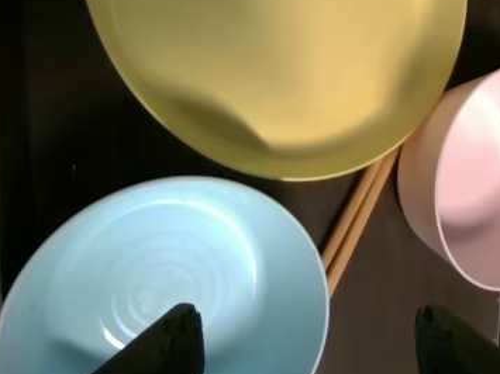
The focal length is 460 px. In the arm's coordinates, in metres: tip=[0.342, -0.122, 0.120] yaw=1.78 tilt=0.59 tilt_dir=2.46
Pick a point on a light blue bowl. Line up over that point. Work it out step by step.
Light blue bowl: at (188, 239)
Going straight down, the gripper lands at: (177, 217)
Gap right in the image ≈ 0.005 m
Gap up in the image ≈ -0.010 m
Image right, in the arm's axes = (cos(yaw), sin(yaw)) = (cos(1.78), sin(1.78)) = (-0.208, 0.978)
Image up, in the arm's axes = (-sin(yaw), cos(yaw)) = (-0.978, -0.208)
Move = gap right × image right + gap up × image up = 0.005 × (-0.208, 0.978) + (-0.010) × (-0.978, -0.208) = (0.009, 0.007) m
Target = tip + move = (0.342, -0.122) + (0.009, 0.007) = (0.351, -0.115) m
Length of the move = √(0.009² + 0.007²) = 0.011 m
Already lined up (within 0.02 m)? 0.011 < 0.02, so yes
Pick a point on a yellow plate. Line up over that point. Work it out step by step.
Yellow plate: at (279, 16)
Going straight down, the gripper lands at: (177, 217)
Gap right in the image ≈ 0.048 m
Gap up in the image ≈ 0.093 m
Image right, in the arm's axes = (cos(yaw), sin(yaw)) = (cos(1.78), sin(1.78)) = (-0.208, 0.978)
Image up, in the arm's axes = (-sin(yaw), cos(yaw)) = (-0.978, -0.208)
Move = gap right × image right + gap up × image up = 0.048 × (-0.208, 0.978) + 0.093 × (-0.978, -0.208) = (-0.101, 0.028) m
Target = tip + move = (0.342, -0.122) + (-0.101, 0.028) = (0.241, -0.094) m
Length of the move = √((-0.101)² + 0.028²) = 0.105 m
Already lined up (within 0.02 m)? 0.105 ≥ 0.02, so no
